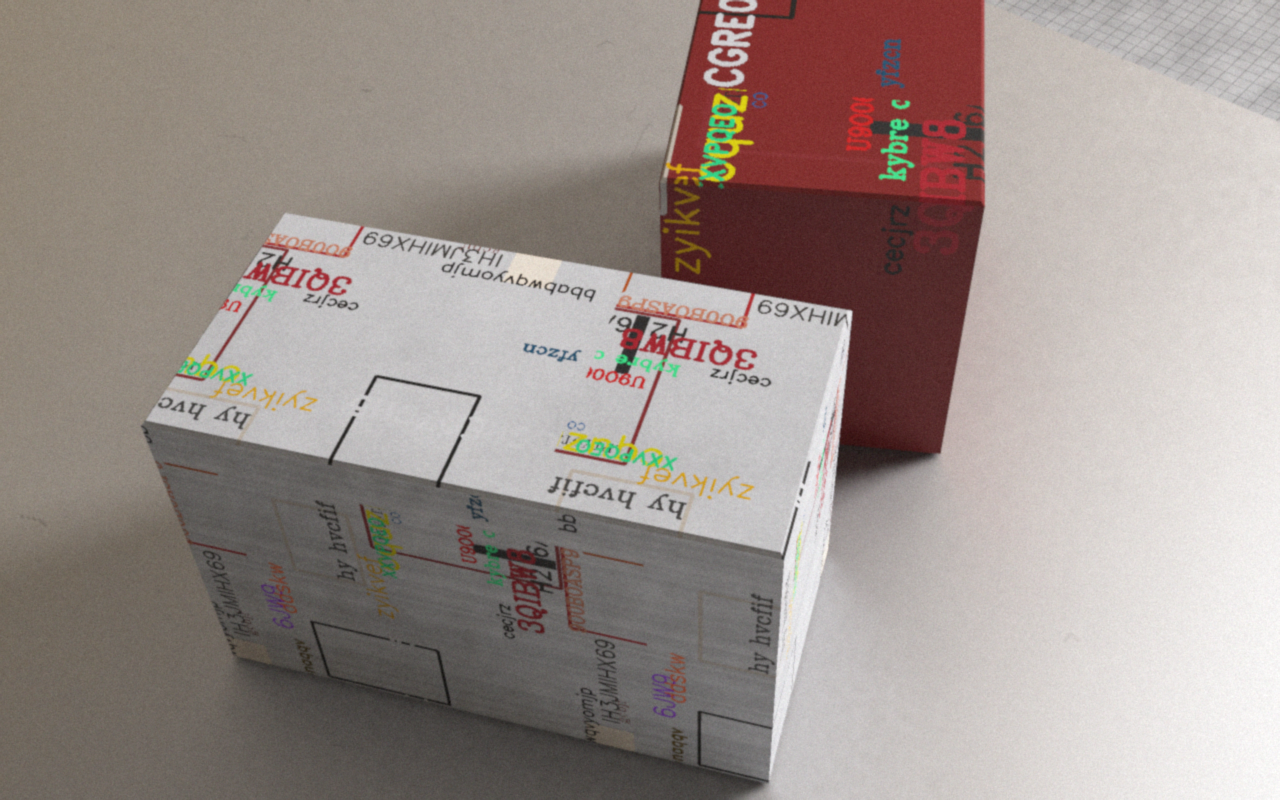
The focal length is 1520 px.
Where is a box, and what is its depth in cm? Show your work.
Location: (839, 184)
Edges: (660, 227), (980, 227)
Span in the image = 980 − 660 = 320 px
Real span ≈ 6.6 cm
Depth = focal length × real span ÷ span in the image = 1520 × 6.6 ÷ 320 = 31.4 cm
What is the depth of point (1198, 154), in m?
0.435
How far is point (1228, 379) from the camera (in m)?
0.375
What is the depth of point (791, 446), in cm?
26.5
